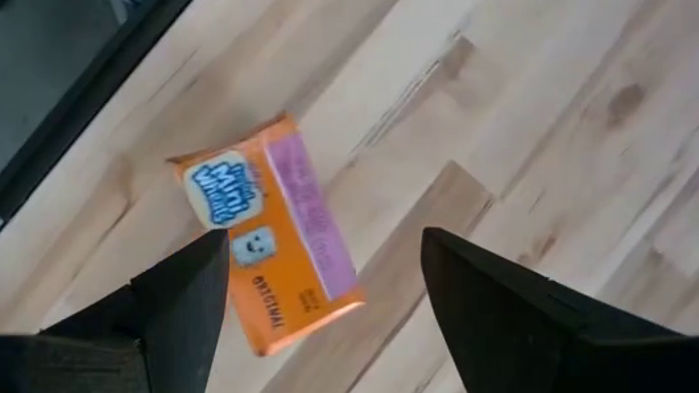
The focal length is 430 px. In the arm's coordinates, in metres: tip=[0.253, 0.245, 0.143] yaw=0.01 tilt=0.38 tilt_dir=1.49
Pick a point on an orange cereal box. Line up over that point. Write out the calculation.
Orange cereal box: pixel (267, 234)
Where the gripper would land: (319, 230)
Offset right in the image ≈ -0.017 m
Offset up in the image ≈ -0.002 m
Image right, in the arm's axes = (cos(yaw), sin(yaw)) = (cos(0.01), sin(0.01)) = (1.000, 0.010)
Image up, in the arm's axes = (-sin(yaw), cos(yaw)) = (-0.010, 1.000)
Move = offset right · image right + offset up · image up = -0.017 · (1.000, 0.010) + (-0.002) · (-0.010, 1.000) = (-0.017, -0.002) m
Goal = tip + move = (0.253, 0.245) + (-0.017, -0.002) = (0.236, 0.243) m
Length of the move = √((-0.017)² + (-0.002)²) = 0.017 m
Lined up already (within 0.02 m)? 0.017 < 0.02, so yes
